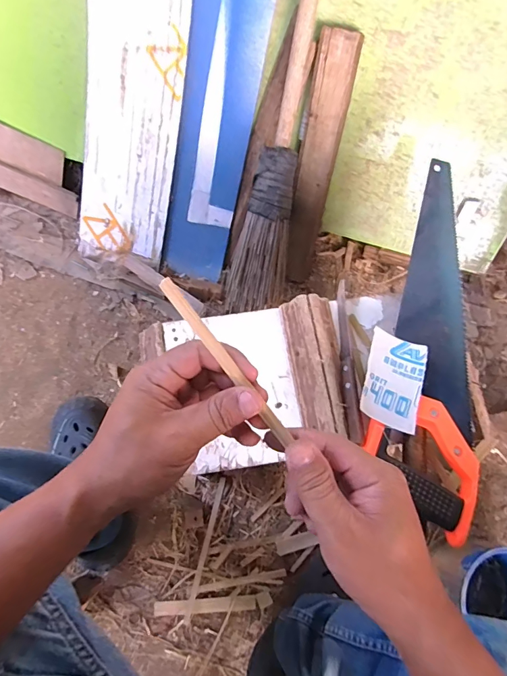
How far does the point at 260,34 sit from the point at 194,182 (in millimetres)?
242

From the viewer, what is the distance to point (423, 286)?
0.475 metres

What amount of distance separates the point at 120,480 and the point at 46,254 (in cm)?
73.1

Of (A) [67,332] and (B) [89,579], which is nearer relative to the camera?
(B) [89,579]

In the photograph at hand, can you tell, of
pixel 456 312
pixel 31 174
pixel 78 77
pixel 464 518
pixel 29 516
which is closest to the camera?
pixel 29 516

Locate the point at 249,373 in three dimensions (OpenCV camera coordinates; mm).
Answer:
(-3, 23, 258)

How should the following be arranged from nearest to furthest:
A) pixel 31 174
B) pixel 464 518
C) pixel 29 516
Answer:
pixel 29 516 < pixel 464 518 < pixel 31 174

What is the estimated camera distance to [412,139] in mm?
689

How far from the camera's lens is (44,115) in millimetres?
789

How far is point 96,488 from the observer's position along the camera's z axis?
0.236 m

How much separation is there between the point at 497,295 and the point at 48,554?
881 millimetres

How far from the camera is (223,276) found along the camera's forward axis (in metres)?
0.815

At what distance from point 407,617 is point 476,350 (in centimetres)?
68.6

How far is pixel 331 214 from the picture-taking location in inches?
30.48

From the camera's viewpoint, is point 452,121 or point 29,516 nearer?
point 29,516

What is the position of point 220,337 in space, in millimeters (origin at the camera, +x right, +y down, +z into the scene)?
(-40, 0, 490)

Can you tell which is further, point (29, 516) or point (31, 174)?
point (31, 174)

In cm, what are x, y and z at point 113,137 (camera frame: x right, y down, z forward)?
(-25.4, -36.1, 75.4)

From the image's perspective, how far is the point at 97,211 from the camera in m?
0.806

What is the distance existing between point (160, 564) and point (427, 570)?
571 mm

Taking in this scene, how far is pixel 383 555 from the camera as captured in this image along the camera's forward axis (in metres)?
0.223

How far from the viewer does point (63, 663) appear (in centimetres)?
28.6

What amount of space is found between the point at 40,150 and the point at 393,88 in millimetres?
672
